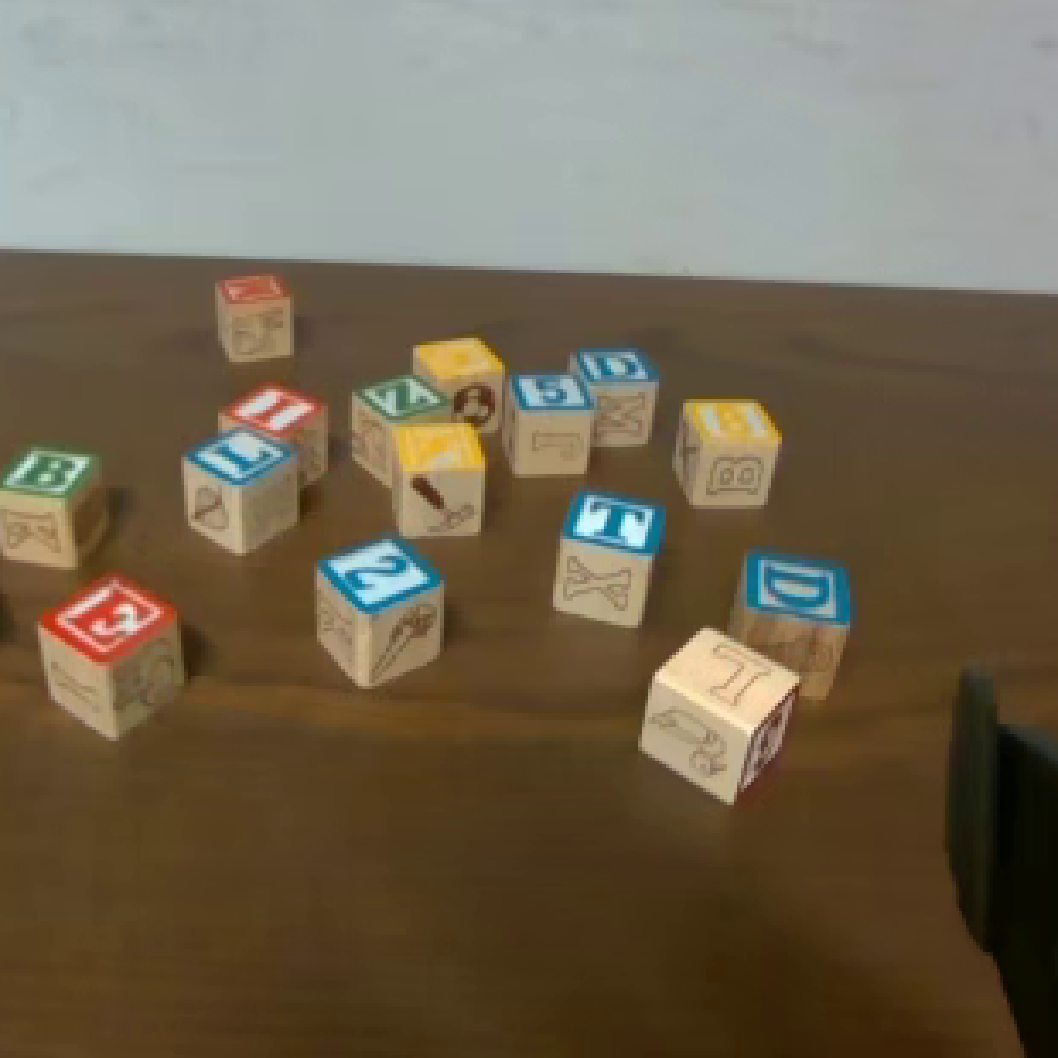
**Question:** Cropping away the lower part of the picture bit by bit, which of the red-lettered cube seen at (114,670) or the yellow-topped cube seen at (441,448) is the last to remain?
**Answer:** the yellow-topped cube

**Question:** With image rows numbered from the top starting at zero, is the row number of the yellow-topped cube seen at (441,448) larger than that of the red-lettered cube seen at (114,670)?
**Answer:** no

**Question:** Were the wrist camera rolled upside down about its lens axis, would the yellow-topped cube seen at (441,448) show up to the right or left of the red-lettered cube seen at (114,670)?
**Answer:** left

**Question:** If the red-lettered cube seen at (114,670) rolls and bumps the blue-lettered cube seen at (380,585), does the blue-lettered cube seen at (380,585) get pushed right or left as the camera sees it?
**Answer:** right

